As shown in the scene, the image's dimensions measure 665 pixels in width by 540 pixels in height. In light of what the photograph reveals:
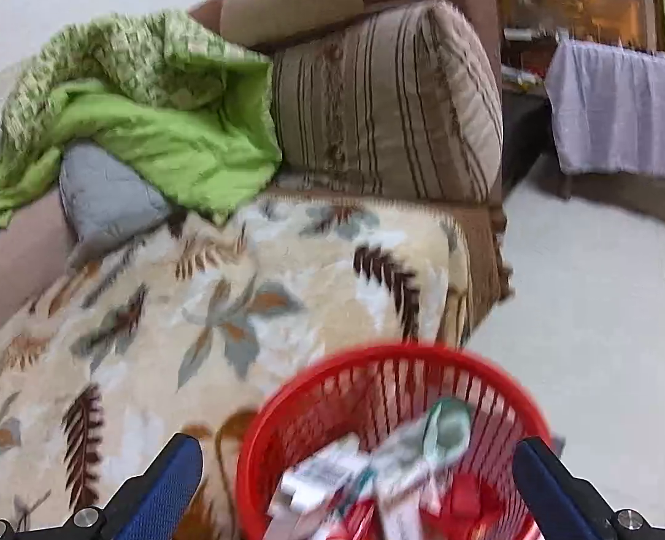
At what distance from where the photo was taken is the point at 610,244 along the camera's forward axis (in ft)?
3.79

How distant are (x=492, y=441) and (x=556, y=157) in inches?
73.54

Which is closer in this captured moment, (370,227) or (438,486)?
(438,486)

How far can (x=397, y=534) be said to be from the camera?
22.4 centimetres

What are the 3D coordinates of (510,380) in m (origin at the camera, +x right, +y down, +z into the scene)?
(0.129, 0.077, 0.242)

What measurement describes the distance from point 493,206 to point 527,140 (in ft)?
4.59

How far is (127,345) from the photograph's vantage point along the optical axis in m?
0.38

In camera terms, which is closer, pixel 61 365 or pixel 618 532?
pixel 618 532

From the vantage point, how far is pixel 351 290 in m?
0.40

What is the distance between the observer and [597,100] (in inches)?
46.93

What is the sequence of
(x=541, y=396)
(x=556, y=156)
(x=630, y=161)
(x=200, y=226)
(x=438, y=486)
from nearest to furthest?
(x=438, y=486), (x=200, y=226), (x=541, y=396), (x=630, y=161), (x=556, y=156)

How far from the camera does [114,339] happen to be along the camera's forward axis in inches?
15.85

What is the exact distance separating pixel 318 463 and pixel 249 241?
14.39 inches

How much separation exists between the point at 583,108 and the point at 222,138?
4.764 ft

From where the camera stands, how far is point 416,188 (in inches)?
22.23

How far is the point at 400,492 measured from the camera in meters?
0.24

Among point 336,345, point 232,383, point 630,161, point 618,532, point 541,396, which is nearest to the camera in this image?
point 618,532

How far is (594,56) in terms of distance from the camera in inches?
42.94

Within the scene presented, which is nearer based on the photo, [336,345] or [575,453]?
[336,345]

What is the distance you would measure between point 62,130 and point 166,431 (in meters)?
0.78

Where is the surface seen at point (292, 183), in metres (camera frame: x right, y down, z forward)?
(-0.082, -0.181, 0.767)

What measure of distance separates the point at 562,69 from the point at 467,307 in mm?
1392

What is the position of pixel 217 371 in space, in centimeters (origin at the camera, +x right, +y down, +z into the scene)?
(-10.6, 8.9, 32.3)
